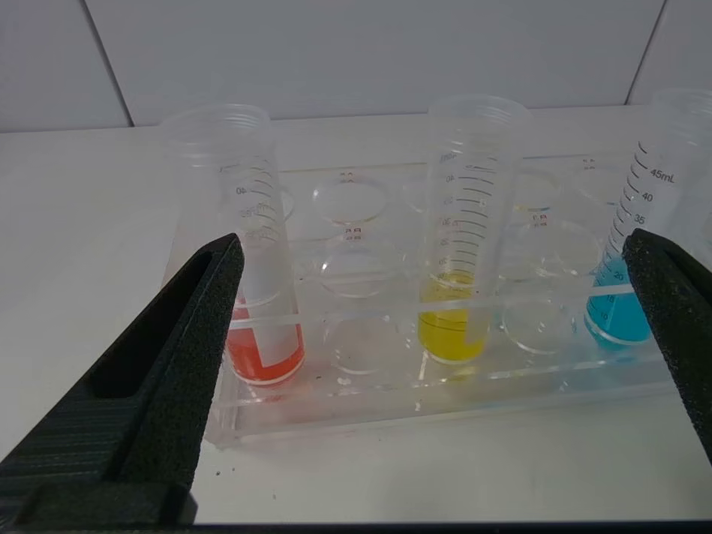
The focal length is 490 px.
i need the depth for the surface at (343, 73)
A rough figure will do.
36cm
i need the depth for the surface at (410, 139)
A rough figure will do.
36cm
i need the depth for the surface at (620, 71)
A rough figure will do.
37cm
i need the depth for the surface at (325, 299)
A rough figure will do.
25cm
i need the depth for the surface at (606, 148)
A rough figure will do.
35cm
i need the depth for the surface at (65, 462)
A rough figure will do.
7cm
